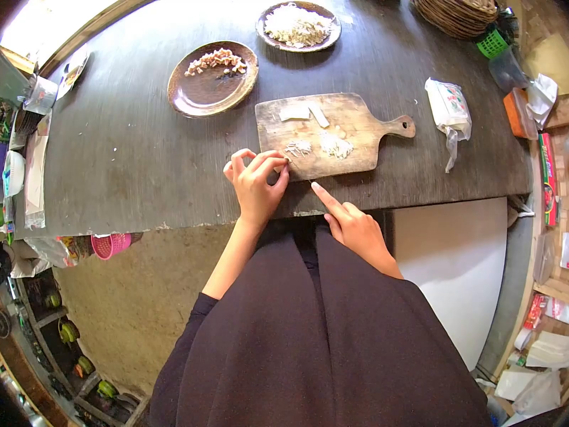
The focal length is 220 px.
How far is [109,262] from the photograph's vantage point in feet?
4.570

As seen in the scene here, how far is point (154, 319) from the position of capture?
1419 mm

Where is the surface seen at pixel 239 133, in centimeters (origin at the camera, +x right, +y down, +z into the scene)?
(-8.5, -15.0, 39.2)

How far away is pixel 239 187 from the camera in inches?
13.74

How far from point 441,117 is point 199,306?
632mm

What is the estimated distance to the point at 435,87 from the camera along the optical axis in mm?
343

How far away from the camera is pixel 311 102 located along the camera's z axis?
373 millimetres

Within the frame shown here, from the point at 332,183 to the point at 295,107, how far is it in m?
0.159

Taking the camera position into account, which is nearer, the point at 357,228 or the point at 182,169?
the point at 357,228

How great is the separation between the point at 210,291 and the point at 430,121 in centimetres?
58.0

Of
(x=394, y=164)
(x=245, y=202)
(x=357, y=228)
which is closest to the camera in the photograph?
(x=357, y=228)

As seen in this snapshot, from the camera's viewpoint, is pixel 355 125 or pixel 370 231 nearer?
pixel 370 231

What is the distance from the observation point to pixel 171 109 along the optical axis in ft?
1.281

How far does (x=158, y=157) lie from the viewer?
39.5cm

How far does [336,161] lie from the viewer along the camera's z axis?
1.249 feet

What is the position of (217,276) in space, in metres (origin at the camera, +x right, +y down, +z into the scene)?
(-0.120, 0.112, 0.368)

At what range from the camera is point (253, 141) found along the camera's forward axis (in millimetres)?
393

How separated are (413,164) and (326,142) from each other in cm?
19.6

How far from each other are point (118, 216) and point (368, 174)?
0.558m

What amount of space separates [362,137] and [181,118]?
36.6 centimetres

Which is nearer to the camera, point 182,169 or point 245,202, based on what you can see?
point 245,202

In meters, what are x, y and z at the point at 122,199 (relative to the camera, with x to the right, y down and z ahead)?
(-0.374, -0.031, 0.405)

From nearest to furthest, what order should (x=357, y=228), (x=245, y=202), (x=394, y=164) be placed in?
(x=357, y=228)
(x=245, y=202)
(x=394, y=164)
